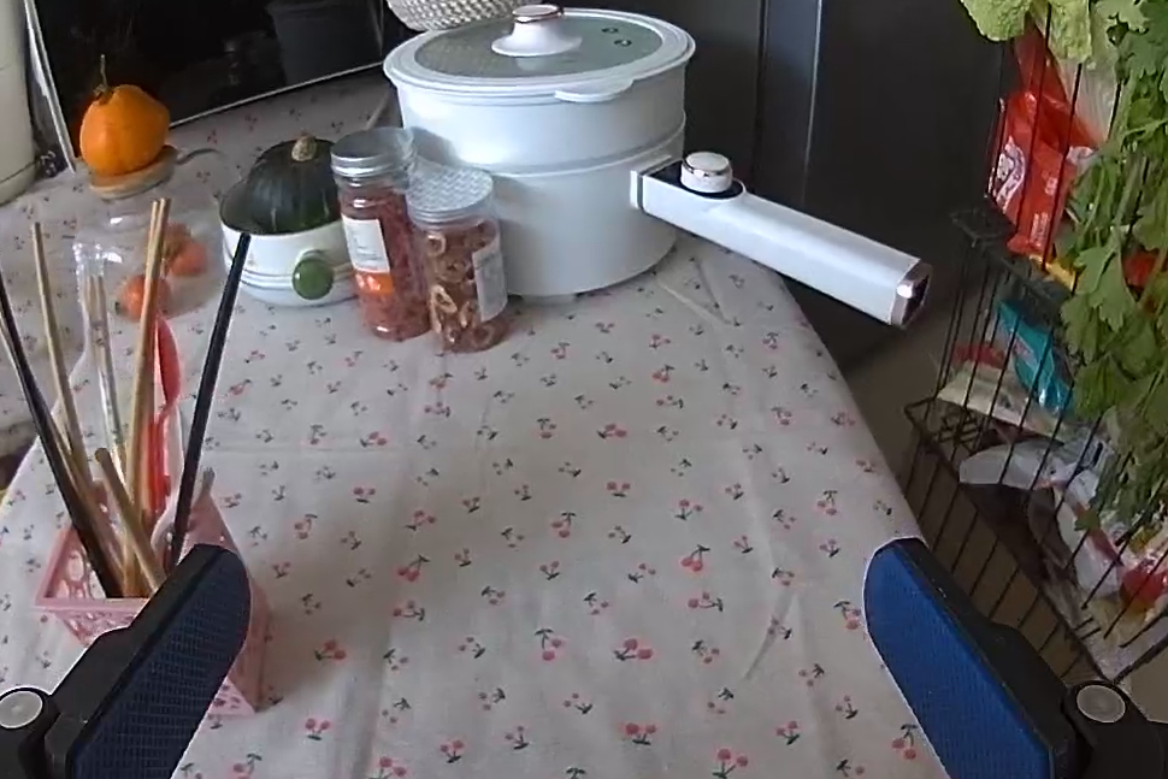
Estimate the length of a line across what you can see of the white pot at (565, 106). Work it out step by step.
True span ≈ 21.6 cm
Opposite edges: (526, 7), (601, 286)
Span in the image = √((601 − 526)² + (286 − 7)²) = 289 px
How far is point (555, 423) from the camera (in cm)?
46.2
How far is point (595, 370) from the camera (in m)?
0.50
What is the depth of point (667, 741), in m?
0.29
